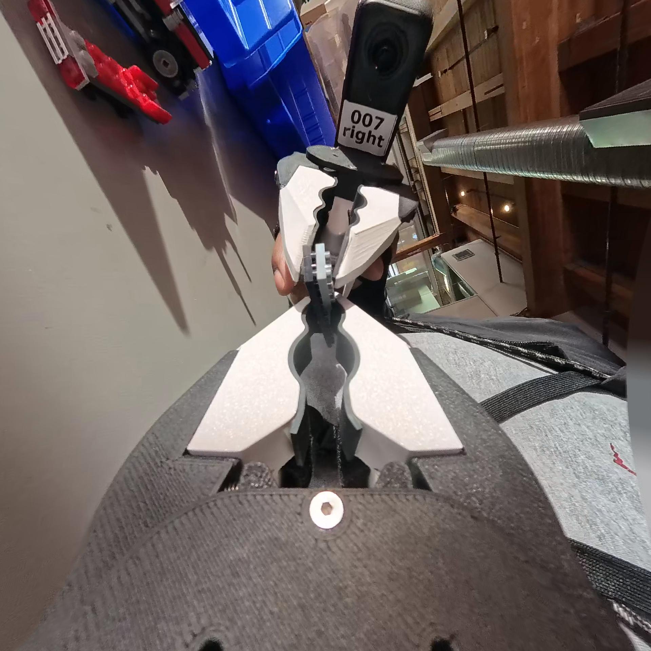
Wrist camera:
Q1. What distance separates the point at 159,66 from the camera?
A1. 7.3 in

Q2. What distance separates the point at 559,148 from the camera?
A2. 85.7 in

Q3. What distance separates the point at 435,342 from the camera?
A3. 9.3 in

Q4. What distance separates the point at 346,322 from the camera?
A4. 4.3 in

